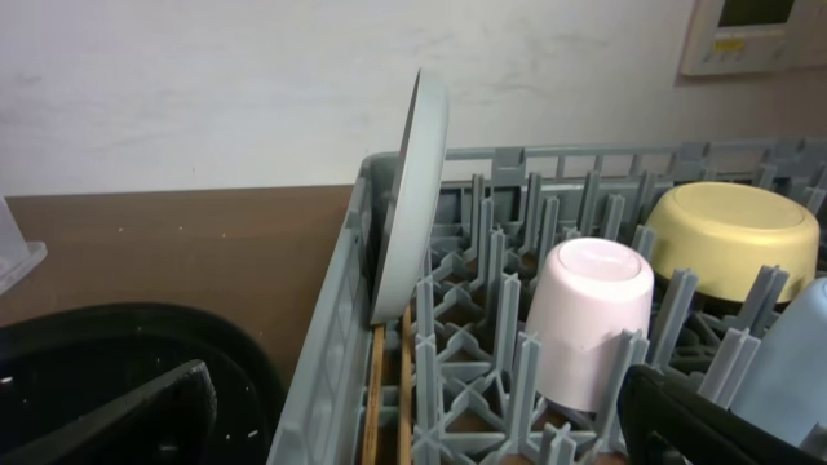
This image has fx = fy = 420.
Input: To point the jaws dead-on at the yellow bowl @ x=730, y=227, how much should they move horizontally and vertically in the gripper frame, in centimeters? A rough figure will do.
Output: right 22 cm / down 5 cm
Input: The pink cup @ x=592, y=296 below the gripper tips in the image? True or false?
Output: false
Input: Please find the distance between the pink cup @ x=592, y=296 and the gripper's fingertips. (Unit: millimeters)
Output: approximately 153 mm
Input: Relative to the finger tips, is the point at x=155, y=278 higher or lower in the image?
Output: higher
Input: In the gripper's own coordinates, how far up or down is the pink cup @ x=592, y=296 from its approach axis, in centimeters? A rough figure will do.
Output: down 5 cm
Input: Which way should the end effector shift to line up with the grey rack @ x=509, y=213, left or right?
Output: right
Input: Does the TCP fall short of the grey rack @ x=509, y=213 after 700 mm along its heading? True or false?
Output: false
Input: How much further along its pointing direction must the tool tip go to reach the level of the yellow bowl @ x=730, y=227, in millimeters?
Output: approximately 190 mm
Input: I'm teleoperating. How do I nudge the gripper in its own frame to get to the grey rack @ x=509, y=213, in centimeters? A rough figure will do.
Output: right 11 cm / down 10 cm / forward 36 cm
